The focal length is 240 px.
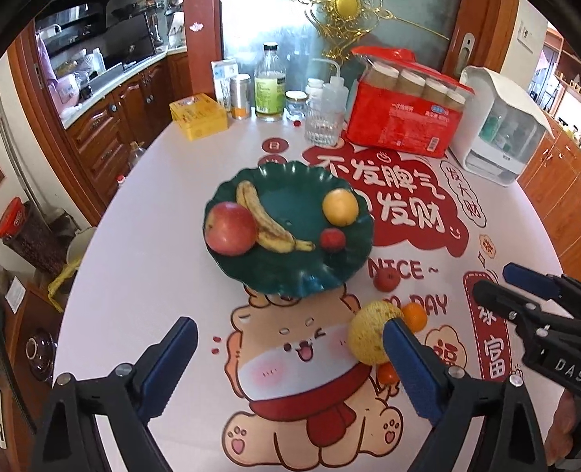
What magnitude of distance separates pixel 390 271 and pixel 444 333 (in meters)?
0.127

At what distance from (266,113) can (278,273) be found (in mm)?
416

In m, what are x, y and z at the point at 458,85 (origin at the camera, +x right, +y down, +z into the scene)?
(0.386, -0.357, 0.376)

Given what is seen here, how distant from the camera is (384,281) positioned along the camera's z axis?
28.7 centimetres

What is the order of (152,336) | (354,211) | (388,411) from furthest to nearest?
(354,211) → (152,336) → (388,411)

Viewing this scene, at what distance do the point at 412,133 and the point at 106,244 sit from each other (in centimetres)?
64.7

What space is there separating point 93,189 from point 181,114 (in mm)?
854

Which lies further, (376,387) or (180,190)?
(180,190)

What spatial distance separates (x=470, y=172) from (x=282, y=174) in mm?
535

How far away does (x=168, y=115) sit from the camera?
1.683 m

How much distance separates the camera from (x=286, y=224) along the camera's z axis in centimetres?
34.9

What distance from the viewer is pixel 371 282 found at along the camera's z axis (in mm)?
312

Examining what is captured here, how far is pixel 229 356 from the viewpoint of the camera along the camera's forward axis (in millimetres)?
244

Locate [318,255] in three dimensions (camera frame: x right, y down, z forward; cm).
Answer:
(3.7, 2.6, 32.3)

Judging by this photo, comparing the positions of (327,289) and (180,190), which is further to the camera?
(180,190)

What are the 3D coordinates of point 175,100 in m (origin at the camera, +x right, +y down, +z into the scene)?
(-0.991, -1.212, 1.706)

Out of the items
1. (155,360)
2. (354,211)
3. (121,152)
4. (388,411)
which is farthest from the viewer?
(121,152)

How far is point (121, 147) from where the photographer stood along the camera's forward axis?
1.173m

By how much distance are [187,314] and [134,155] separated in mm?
1455

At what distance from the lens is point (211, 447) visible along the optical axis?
0.577 ft

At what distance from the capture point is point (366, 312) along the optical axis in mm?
239

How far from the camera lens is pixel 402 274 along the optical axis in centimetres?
32.2
